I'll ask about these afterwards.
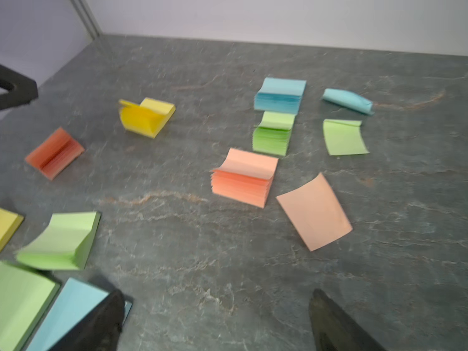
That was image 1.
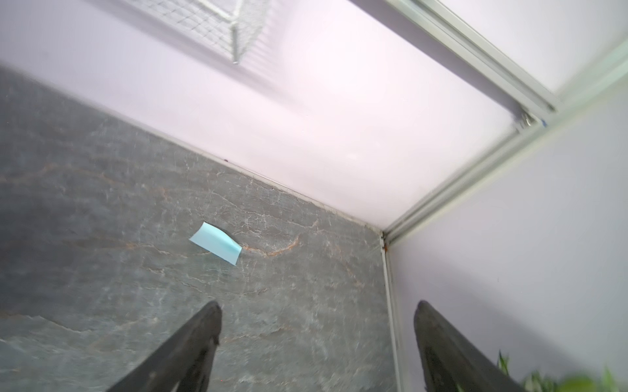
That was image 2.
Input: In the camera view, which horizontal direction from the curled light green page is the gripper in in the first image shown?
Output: right
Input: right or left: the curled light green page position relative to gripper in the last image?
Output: left
